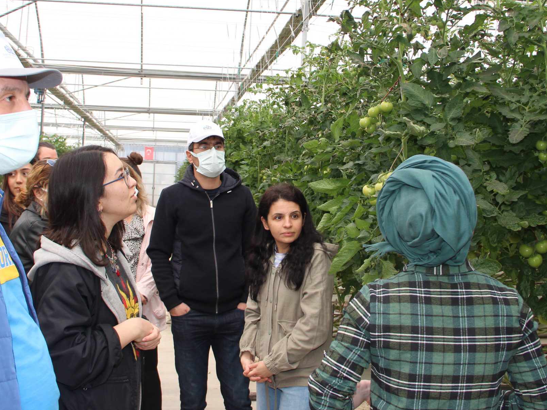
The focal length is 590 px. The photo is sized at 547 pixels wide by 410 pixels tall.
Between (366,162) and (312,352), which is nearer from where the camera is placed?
(366,162)

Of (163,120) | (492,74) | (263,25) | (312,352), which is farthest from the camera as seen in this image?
(163,120)

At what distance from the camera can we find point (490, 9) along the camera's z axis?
178cm

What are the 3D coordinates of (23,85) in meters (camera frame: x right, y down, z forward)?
(-0.57, -0.27, 1.34)

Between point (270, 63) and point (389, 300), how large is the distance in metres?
7.07

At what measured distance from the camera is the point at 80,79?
13924mm

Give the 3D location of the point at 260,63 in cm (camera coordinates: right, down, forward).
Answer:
(-21, -228, 934)

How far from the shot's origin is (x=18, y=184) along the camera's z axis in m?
3.09

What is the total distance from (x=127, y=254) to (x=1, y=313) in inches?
89.0

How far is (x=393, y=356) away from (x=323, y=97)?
216 centimetres

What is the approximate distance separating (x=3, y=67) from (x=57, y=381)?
0.89 meters

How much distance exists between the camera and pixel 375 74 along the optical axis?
190cm

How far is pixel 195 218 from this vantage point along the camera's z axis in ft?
9.91

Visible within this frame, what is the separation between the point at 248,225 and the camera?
3160 millimetres

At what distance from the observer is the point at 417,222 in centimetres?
125

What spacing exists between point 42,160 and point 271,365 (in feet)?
4.86

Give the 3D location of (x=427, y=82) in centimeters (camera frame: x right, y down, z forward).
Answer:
(48, -39, 182)

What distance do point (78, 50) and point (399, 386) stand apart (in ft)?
35.4

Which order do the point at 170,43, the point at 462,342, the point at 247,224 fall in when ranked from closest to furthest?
the point at 462,342 → the point at 247,224 → the point at 170,43

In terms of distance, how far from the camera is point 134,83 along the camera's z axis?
14.9 metres

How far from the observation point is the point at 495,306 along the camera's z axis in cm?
134

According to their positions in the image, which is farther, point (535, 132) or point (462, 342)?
point (535, 132)

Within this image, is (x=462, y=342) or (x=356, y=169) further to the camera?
(x=356, y=169)
